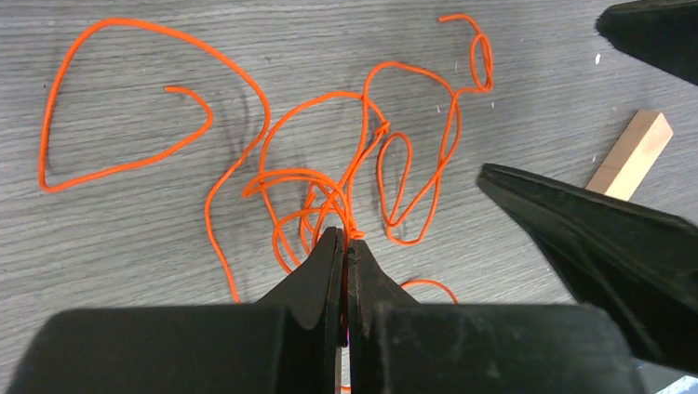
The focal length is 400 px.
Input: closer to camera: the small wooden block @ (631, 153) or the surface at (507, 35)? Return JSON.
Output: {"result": "surface at (507, 35)"}
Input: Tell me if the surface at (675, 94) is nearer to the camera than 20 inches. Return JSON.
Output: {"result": true}
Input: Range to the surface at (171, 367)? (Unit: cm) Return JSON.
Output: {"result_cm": 3}
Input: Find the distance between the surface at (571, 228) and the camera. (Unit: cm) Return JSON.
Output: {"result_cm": 12}
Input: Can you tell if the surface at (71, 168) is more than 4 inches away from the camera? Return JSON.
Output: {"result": true}
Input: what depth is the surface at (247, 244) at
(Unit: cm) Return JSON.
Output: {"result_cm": 18}
